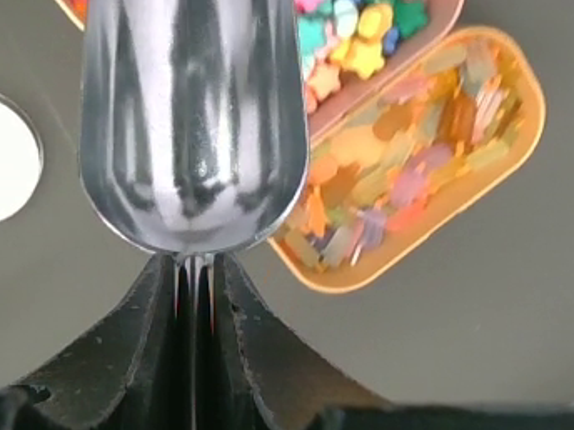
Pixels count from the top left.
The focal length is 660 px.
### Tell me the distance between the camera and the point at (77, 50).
37.1 centimeters

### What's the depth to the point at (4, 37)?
35.6 centimeters

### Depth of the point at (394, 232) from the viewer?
44.5 centimeters

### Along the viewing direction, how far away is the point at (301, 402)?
7.0 centimeters

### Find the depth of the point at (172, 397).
10.4 centimeters

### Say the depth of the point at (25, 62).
36.4 centimeters

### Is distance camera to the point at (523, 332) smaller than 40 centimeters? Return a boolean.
false

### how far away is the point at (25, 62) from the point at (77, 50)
3.1 centimeters

